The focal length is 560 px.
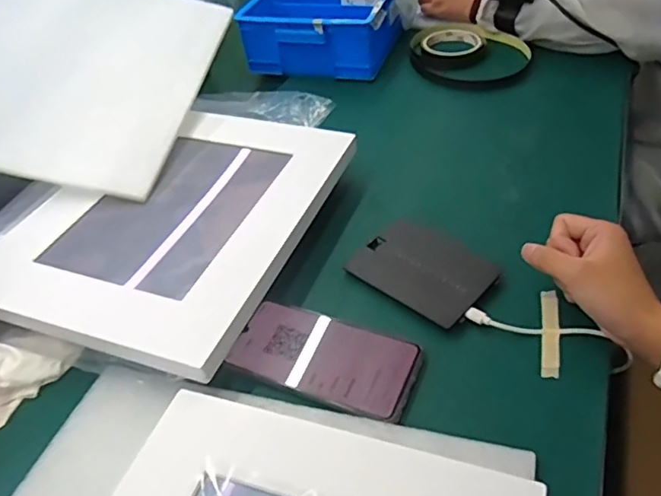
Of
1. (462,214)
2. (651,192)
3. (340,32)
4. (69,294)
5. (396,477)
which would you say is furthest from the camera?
(651,192)

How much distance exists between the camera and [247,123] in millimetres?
629

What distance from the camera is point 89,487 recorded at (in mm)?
380

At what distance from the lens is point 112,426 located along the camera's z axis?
1.348 ft

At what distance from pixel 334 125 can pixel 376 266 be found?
0.231 m

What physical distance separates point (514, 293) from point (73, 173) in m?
0.421

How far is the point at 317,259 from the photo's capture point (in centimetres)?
52.2

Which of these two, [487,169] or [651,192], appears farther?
[651,192]

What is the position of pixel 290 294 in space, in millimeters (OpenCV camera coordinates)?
(-33, 40, 493)

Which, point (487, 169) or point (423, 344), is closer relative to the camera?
point (423, 344)

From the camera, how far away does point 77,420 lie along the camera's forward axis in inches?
16.74

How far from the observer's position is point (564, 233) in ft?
1.430

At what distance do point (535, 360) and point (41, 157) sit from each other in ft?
1.588

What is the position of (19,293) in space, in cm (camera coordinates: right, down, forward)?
(-25.0, 3.6, 47.5)

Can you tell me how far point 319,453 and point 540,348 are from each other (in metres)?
0.191

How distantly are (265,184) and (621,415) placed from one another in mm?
542

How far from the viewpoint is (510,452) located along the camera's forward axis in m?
0.372

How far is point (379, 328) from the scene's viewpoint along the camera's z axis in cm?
45.8

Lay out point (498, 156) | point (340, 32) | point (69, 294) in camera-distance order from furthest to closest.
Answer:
point (340, 32) > point (498, 156) > point (69, 294)

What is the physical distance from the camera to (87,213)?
0.538 metres

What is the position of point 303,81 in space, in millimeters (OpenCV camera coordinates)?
(-39, -240, 811)

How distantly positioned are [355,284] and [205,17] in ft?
1.269

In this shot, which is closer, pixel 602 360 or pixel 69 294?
pixel 602 360
